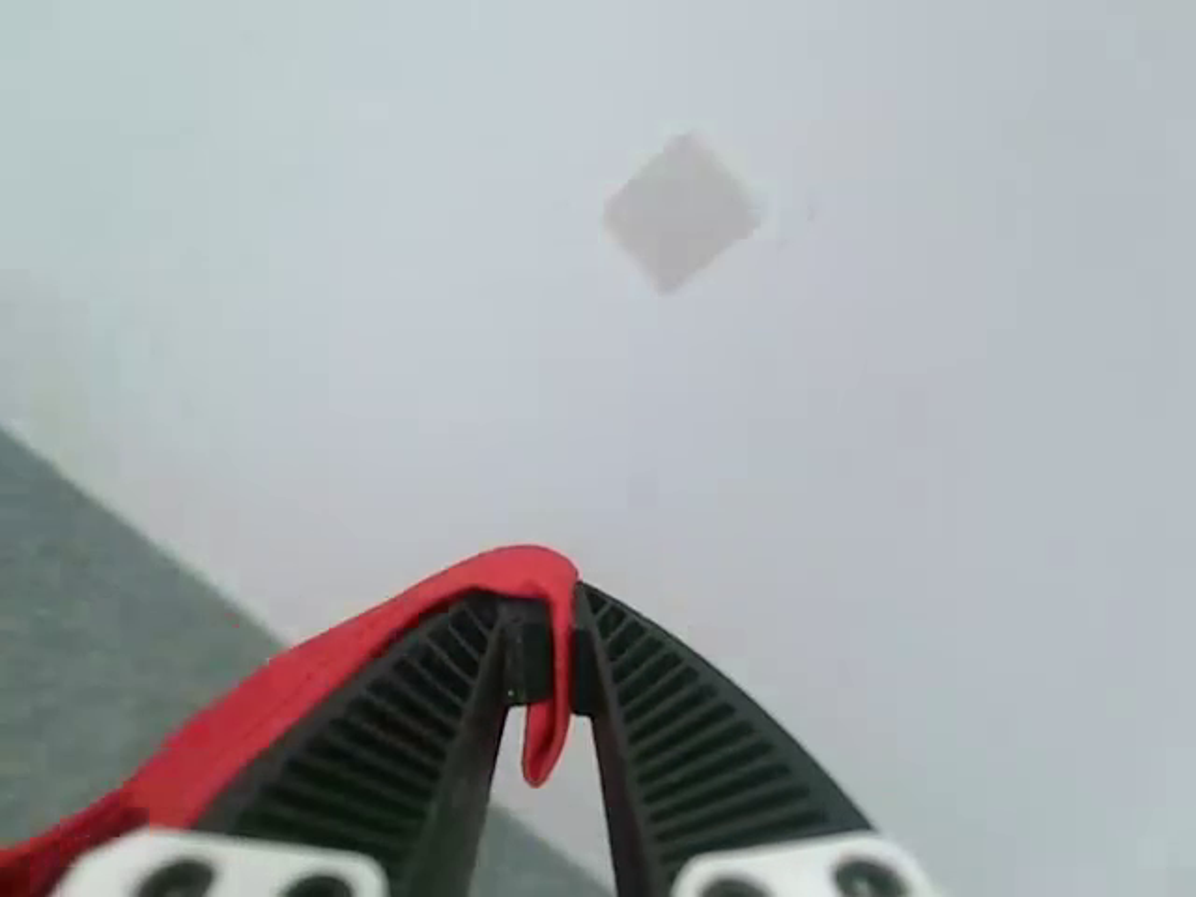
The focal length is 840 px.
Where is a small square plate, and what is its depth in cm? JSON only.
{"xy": [683, 210], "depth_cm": 43.0}
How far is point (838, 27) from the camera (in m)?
0.39
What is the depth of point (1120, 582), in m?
0.48
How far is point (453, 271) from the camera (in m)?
0.45
